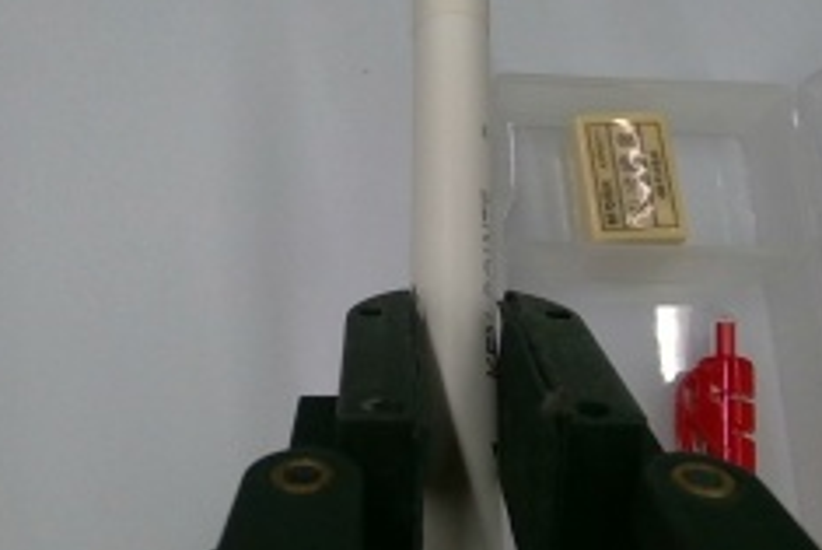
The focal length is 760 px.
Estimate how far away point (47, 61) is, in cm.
19.3
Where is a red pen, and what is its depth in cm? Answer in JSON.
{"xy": [711, 394], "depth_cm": 16.2}
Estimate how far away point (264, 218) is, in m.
0.182
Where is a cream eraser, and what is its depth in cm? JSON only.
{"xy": [631, 204], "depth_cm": 17.2}
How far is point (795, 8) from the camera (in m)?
0.210
